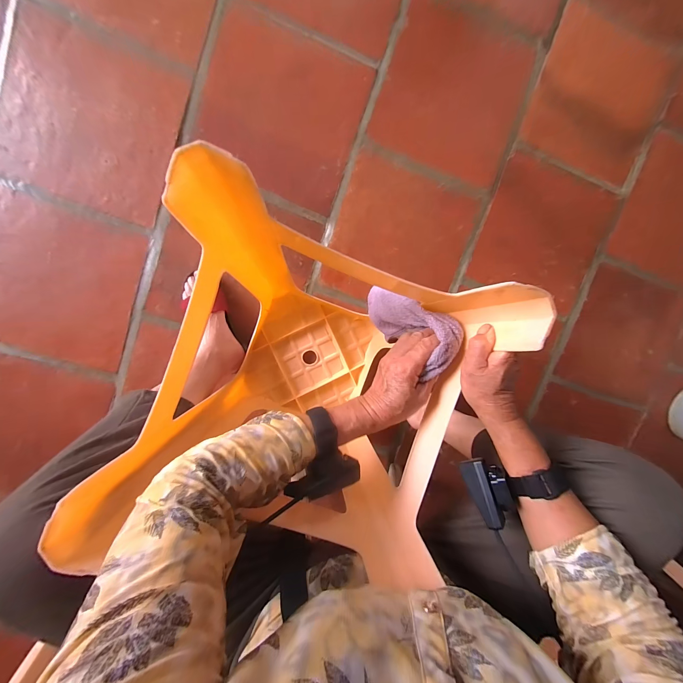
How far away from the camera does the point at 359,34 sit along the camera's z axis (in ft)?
1.988

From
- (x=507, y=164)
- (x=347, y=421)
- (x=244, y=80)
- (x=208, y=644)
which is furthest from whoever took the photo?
(x=507, y=164)

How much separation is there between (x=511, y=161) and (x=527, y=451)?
697 millimetres

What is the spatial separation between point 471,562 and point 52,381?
0.895m

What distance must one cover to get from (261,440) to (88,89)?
778 mm

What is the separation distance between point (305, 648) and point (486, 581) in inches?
10.37

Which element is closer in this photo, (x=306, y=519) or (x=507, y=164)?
(x=306, y=519)

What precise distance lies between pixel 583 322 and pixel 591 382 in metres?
0.182

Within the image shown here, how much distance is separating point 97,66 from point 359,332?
0.749m

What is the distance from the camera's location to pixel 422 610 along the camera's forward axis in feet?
0.757

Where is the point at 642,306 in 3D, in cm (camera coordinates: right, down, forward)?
(79.4, -9.1, 75.6)

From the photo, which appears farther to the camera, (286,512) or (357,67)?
(357,67)

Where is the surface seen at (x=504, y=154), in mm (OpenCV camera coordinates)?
(381, -438, 671)

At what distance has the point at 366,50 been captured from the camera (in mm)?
616

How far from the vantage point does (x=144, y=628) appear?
6.27 inches

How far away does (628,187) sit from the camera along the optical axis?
73.3cm

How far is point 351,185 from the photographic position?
652 millimetres

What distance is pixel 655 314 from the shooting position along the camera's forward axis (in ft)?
2.540

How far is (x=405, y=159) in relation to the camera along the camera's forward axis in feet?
2.170

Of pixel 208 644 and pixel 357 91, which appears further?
pixel 357 91

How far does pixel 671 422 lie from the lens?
0.871 m

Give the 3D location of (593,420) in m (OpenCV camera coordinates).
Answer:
(0.751, 0.236, 0.853)

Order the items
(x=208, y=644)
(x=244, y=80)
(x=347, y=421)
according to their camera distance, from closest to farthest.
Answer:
(x=208, y=644) → (x=347, y=421) → (x=244, y=80)
